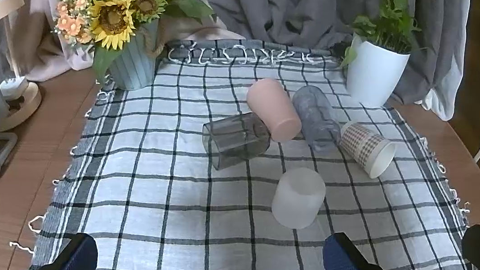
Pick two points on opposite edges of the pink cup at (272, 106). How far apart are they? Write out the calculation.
True size ≈ 12.1 cm
Opposite edges: (255, 81), (293, 137)
Size in pixels = √((293 - 255)² + (137 - 81)²) = 68 px
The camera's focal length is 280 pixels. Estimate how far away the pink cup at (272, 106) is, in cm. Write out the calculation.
Distance = focal length × true size / size in pixels = 280 × 12.1 / 68 = 49.8 cm
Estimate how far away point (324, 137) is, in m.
0.44
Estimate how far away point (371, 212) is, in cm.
36.5
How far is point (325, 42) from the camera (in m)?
0.64
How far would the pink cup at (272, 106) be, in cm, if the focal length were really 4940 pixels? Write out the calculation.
Distance = focal length × true size / size in pixels = 4940 × 12.1 / 68 = 879.0 cm
